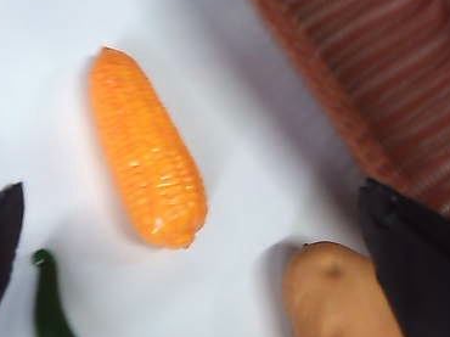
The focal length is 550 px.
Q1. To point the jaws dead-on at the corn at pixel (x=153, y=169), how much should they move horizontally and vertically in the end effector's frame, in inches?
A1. 0.9 left / 3.1 down

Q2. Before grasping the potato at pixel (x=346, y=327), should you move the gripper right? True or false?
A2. true

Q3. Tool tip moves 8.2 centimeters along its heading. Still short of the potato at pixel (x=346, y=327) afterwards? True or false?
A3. true

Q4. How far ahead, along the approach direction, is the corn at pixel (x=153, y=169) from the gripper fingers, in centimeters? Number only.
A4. 15.8

